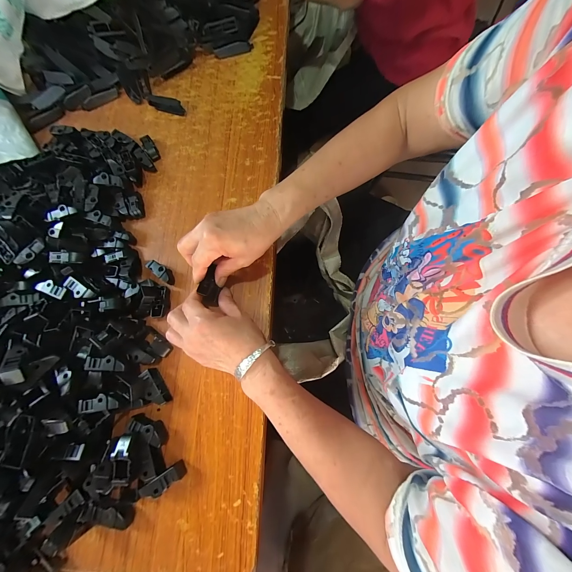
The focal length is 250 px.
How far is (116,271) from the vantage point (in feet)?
1.180

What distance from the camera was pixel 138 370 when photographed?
0.324 meters

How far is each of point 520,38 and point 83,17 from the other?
0.636 m

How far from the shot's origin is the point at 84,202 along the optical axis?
0.373 metres

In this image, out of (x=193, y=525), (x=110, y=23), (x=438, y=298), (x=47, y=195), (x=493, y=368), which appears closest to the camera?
(x=493, y=368)

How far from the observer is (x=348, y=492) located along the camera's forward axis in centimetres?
24.5

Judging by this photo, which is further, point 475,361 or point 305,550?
point 305,550

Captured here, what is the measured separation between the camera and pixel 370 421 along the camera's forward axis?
0.383 meters

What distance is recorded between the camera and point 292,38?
65.5 centimetres

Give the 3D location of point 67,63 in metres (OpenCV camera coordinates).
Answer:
(-0.395, -0.402, 0.443)

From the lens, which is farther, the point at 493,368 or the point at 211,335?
the point at 211,335

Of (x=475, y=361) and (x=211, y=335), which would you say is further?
(x=211, y=335)

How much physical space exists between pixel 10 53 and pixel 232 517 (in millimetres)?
807

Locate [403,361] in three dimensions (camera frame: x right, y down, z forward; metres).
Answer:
(0.119, 0.077, 0.248)

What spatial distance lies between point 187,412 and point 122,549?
162 millimetres

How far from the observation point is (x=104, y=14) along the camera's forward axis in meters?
0.416

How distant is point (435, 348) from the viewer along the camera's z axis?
0.687 feet

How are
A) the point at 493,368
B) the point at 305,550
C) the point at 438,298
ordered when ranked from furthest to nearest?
the point at 305,550, the point at 438,298, the point at 493,368

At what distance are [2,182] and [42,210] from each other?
140 millimetres

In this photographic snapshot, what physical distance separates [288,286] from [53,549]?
18.85 inches

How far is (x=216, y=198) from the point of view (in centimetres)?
40.3

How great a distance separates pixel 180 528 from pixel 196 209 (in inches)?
16.72

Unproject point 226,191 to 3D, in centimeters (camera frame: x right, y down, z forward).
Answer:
(-9.8, -15.6, 40.4)
